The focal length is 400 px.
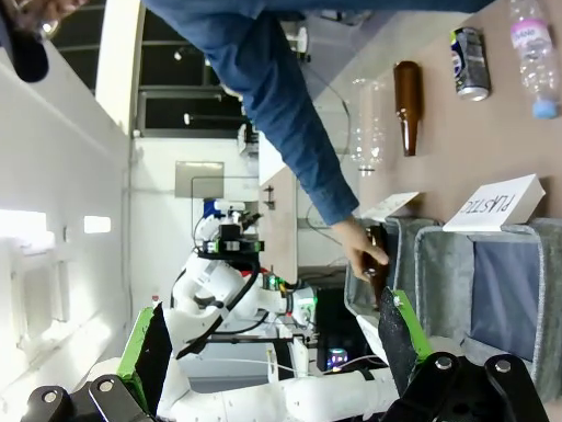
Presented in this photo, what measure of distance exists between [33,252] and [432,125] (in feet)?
8.974

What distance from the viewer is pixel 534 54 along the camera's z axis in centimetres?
40.9

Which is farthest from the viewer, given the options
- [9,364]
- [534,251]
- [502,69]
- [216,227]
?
[9,364]

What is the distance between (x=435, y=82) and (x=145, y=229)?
5326mm

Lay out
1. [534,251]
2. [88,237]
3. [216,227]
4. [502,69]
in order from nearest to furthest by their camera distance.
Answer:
[534,251] < [502,69] < [216,227] < [88,237]

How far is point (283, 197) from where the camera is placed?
213.0 cm

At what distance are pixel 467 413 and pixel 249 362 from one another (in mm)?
4553

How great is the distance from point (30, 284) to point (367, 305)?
2457mm

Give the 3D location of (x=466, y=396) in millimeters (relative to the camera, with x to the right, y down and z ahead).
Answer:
(51, 50, 94)

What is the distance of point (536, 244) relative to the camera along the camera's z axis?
461mm

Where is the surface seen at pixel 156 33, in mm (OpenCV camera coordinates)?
(-1921, -2791, 5635)

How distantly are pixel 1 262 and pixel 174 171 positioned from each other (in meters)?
3.687

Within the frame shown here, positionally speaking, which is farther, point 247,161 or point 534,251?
point 247,161

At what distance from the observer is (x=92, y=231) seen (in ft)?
12.947

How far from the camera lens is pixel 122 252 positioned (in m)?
5.135

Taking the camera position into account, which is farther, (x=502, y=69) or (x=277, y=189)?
(x=277, y=189)

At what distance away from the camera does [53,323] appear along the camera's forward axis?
9.022 feet

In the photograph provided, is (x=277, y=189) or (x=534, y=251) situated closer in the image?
(x=534, y=251)

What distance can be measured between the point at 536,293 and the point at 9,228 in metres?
2.671

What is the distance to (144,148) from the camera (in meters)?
5.545

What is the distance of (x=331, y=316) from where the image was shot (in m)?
1.953

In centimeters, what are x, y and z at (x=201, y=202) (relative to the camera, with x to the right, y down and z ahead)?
(-113.3, -12.6, 560.8)

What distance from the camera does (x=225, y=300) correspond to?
3.517 feet
